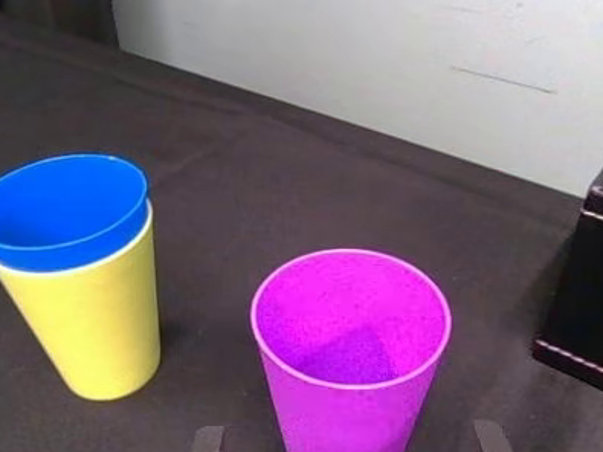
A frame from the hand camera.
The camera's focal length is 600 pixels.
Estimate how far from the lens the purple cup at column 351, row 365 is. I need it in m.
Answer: 0.245 m
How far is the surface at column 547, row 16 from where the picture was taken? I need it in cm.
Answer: 58.9 cm
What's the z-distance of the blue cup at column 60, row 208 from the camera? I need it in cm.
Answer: 25.6 cm
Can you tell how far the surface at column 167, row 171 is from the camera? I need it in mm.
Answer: 419 mm
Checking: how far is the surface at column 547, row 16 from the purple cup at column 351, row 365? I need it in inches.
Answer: 19.1 in
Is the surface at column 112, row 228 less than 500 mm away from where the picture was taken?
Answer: yes
